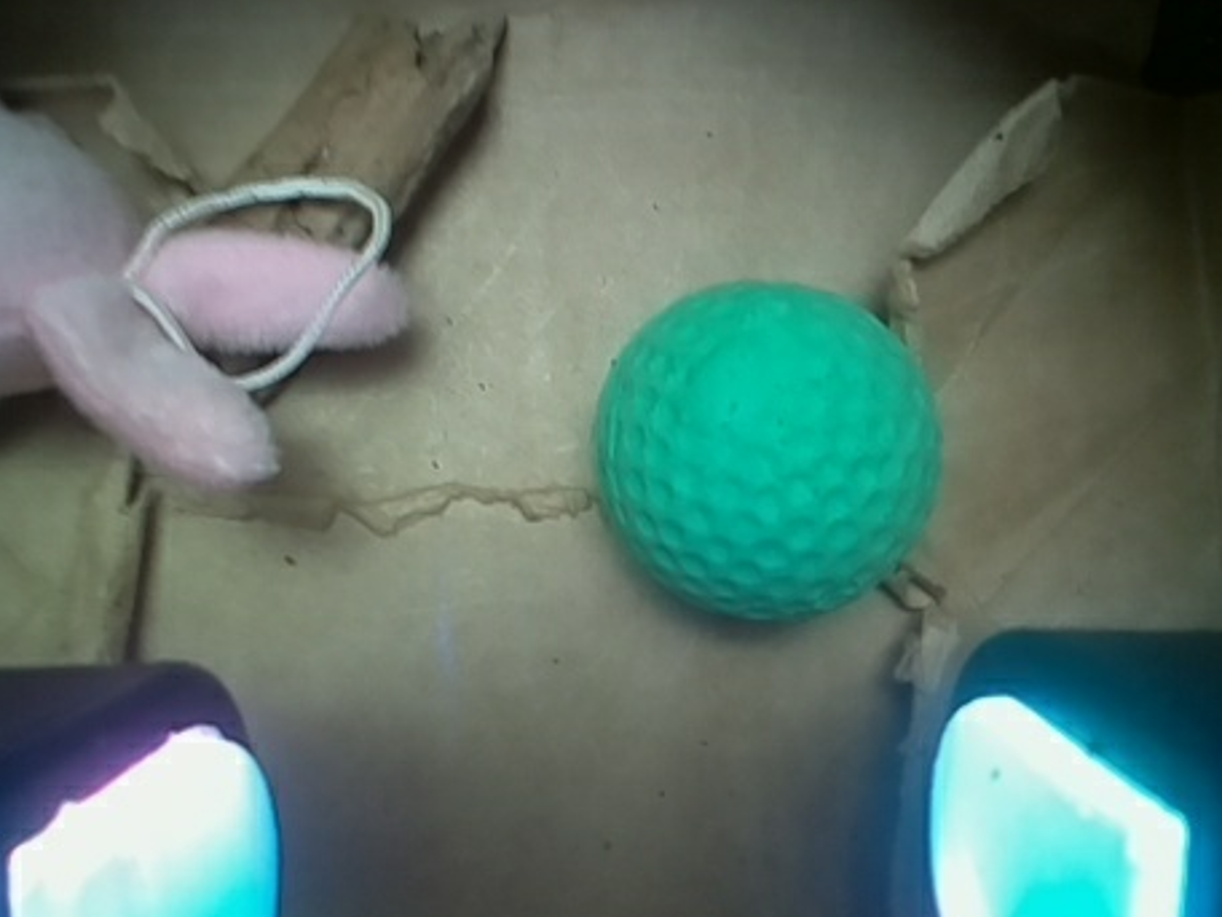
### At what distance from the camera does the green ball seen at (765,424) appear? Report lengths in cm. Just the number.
8.8

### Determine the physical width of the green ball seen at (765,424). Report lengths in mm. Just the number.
37

